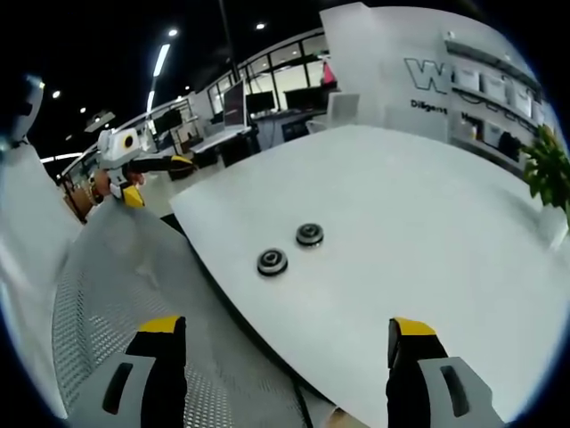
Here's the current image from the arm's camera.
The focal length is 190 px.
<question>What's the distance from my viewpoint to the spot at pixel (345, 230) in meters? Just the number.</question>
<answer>0.30</answer>
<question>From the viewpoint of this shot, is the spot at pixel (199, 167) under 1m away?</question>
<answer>no</answer>
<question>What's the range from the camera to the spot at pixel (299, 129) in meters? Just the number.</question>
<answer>2.16</answer>
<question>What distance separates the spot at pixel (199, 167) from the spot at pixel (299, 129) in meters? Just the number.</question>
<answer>2.42</answer>
